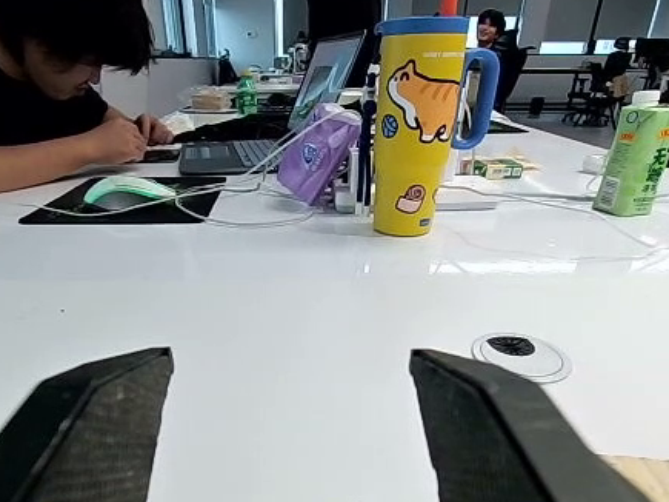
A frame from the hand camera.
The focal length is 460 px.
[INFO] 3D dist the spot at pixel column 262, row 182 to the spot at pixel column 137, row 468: 30.0 in
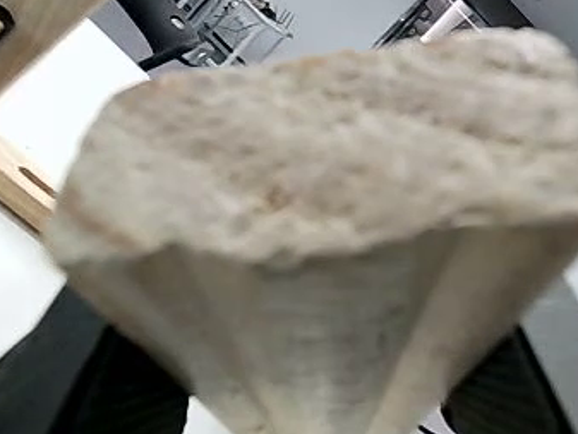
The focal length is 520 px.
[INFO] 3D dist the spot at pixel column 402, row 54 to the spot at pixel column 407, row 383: 1.7 in
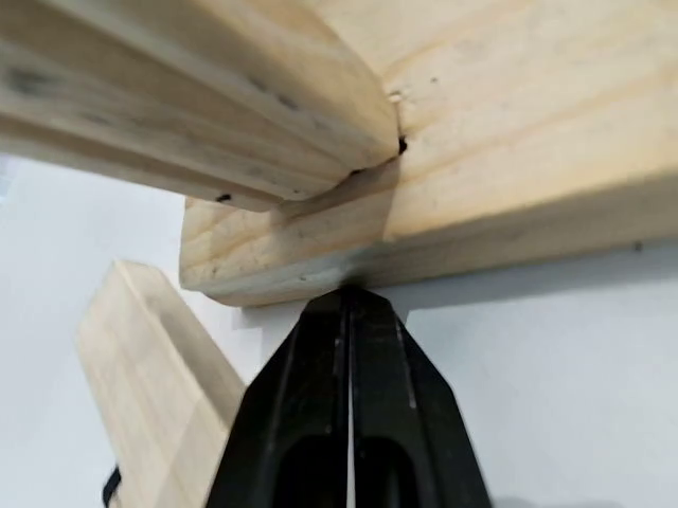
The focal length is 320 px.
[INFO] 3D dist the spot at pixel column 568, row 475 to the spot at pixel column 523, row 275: 1.7 in
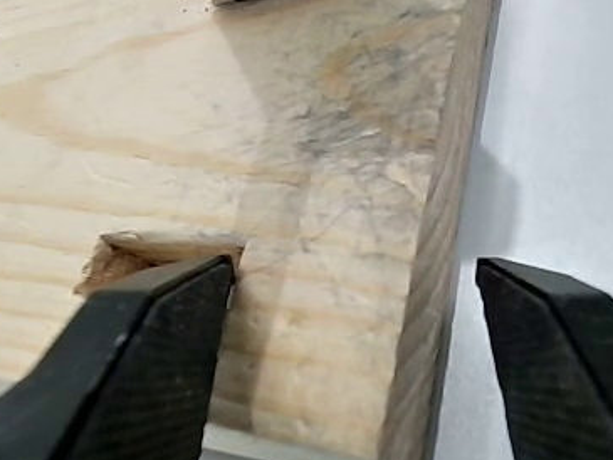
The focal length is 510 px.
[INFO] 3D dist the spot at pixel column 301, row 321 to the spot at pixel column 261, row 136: 1.9 in
